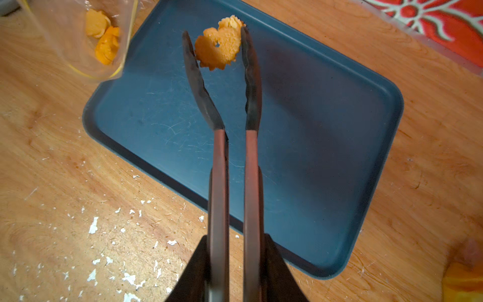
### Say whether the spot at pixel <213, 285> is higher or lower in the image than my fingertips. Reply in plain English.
In the image, the spot at pixel <213, 285> appears lower than the fingertips.

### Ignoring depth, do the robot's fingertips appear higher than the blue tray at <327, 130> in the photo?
No.

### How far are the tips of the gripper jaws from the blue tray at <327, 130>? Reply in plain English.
Straight-line range from the fingertips to the blue tray at <327, 130>: 20.6 centimeters.

